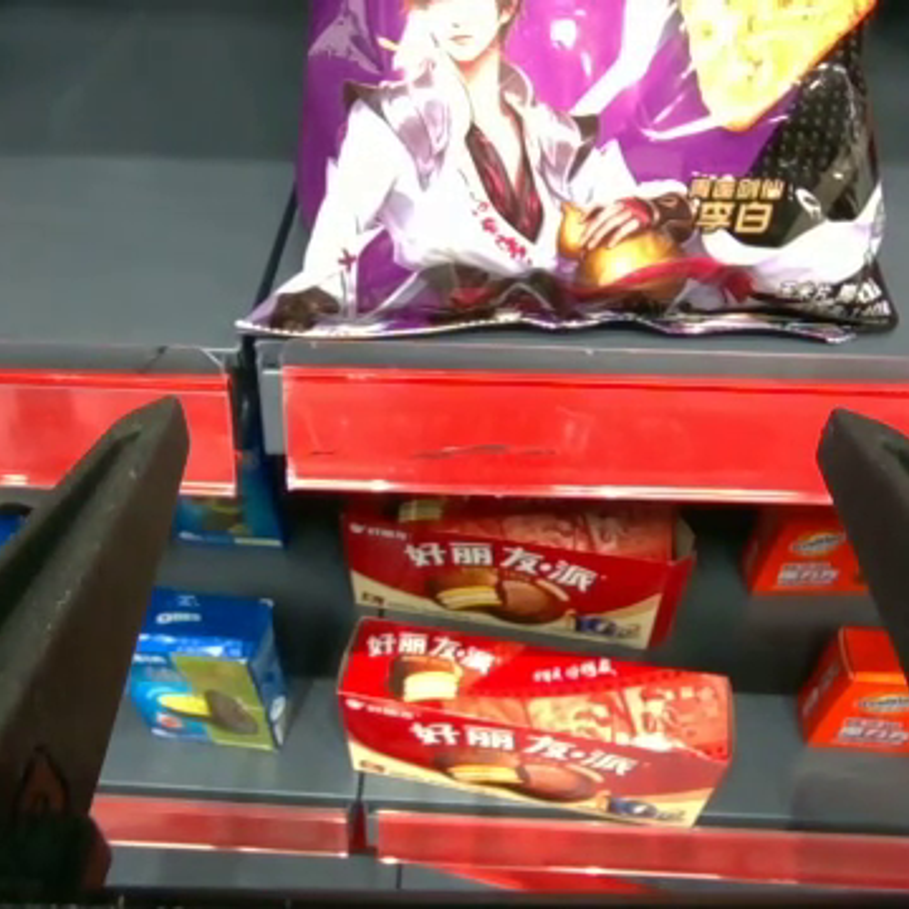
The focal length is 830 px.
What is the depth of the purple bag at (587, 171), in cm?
22.6
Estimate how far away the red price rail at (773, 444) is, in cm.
25.8
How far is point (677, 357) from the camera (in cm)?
24.4
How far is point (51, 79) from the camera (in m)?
0.377
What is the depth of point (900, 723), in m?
0.534
